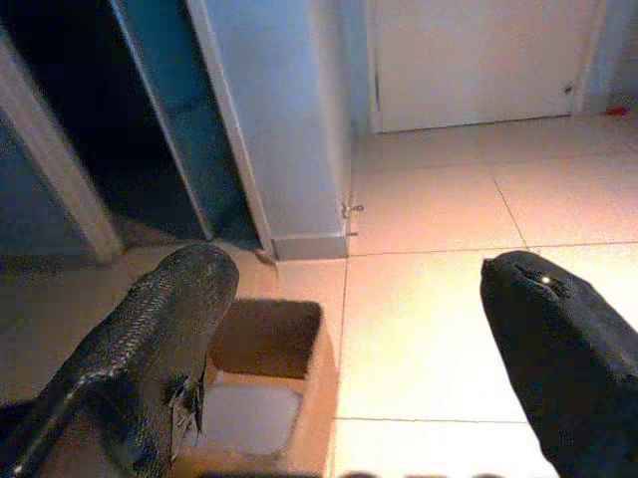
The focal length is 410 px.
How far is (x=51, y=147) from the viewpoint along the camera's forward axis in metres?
1.191

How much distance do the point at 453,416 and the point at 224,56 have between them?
92.1cm

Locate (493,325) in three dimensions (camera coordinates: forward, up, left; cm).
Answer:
(10.2, -2.2, -4.3)

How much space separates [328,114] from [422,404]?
28.43 inches

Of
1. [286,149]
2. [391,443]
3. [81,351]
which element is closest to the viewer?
[81,351]

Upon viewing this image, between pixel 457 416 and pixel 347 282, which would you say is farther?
pixel 347 282

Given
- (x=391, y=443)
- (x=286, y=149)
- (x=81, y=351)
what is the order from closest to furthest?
(x=81, y=351)
(x=391, y=443)
(x=286, y=149)

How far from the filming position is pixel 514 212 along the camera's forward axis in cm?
127.3

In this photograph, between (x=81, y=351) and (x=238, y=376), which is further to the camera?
(x=238, y=376)

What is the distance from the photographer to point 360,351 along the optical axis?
3.181ft

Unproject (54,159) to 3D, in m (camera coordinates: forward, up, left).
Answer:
(1.204, 0.232, 0.796)

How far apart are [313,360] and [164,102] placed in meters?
0.849

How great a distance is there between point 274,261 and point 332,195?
0.289 meters

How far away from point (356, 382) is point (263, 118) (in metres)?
0.661

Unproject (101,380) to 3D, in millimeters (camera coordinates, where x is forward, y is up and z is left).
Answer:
(60, -21, 33)

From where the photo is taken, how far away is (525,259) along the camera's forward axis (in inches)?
3.46

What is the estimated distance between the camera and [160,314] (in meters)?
0.068

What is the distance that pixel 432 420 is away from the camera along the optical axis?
0.828 m

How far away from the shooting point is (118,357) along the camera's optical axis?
0.061 m

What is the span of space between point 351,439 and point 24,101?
1.216 m

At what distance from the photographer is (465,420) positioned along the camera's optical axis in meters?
0.820

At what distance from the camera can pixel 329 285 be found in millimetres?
1146
